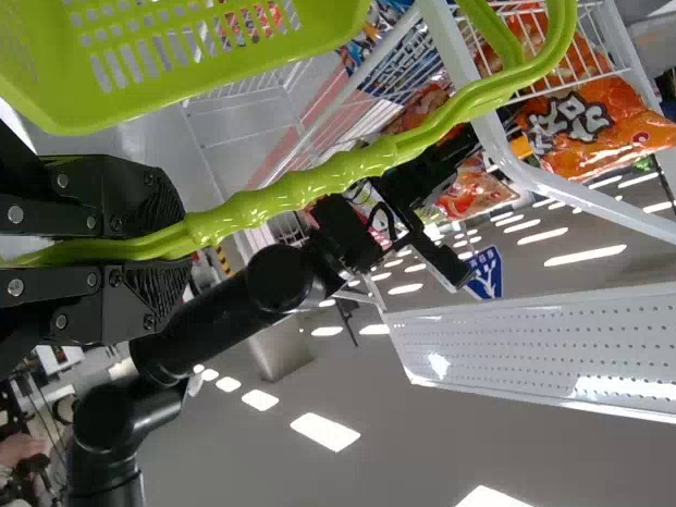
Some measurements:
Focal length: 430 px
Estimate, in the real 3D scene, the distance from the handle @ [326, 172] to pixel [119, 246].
roughly 0.081 m
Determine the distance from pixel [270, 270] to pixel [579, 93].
roughly 0.422 m
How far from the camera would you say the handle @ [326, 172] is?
roughly 0.167 m
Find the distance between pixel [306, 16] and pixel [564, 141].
roughly 0.371 m
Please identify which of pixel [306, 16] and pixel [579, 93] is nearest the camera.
pixel [306, 16]
